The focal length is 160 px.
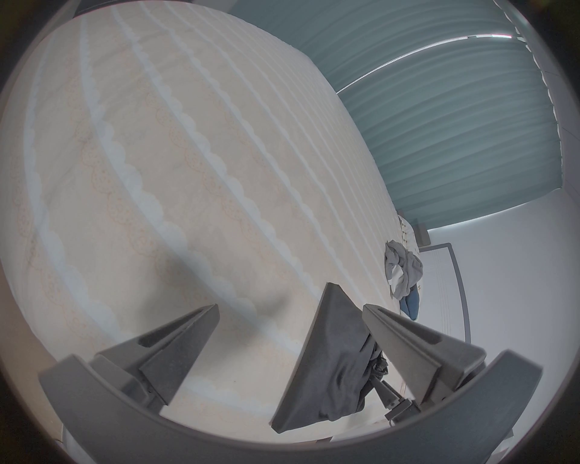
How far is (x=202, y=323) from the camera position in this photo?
2.85 inches

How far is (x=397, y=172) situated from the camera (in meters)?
1.269

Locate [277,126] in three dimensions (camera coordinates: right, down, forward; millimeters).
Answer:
(-19, -174, 228)

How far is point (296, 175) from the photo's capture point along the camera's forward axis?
0.235 meters

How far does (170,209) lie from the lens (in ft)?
0.335

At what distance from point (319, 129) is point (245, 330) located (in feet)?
1.457

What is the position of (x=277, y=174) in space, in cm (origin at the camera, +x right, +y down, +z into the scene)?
(-1.6, -7.8, 20.2)

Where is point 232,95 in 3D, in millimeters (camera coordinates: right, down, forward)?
(-81, -195, 170)

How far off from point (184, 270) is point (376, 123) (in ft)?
5.292

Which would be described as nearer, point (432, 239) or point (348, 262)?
point (348, 262)

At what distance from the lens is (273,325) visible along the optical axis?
0.143 metres

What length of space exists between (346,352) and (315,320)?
0.257ft

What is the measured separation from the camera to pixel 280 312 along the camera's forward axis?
155 millimetres

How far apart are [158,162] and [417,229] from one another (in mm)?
2055

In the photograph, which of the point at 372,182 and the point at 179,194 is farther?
the point at 372,182

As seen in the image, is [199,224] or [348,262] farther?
[348,262]

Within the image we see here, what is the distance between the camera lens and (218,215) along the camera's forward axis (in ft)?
0.438

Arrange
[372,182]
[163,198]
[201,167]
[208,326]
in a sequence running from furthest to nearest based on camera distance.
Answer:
1. [372,182]
2. [201,167]
3. [163,198]
4. [208,326]

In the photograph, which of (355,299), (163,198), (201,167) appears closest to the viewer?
(163,198)

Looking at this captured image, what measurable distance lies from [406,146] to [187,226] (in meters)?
1.659

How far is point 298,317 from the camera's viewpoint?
0.172 m

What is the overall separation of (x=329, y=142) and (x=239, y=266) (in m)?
0.396

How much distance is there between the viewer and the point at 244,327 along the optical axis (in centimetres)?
12.1
